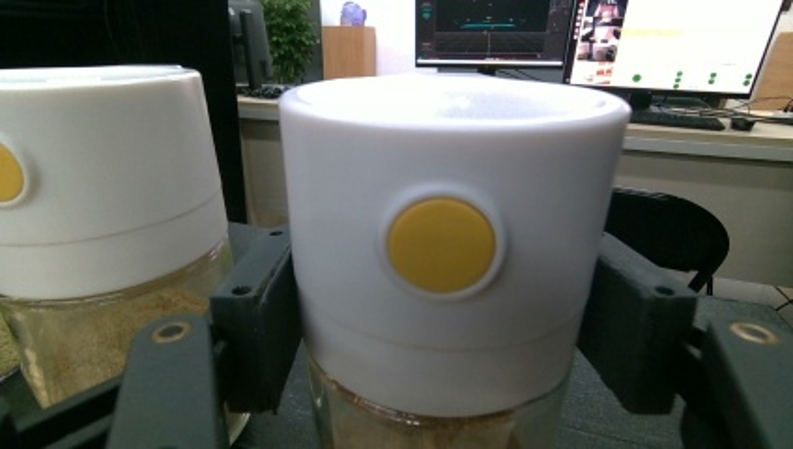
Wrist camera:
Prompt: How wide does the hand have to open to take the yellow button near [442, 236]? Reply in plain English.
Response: The yellow button near [442, 236] has a width of 1.5 cm.

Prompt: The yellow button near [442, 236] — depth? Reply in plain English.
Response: The yellow button near [442, 236] has a depth from the camera of 5.5 cm.

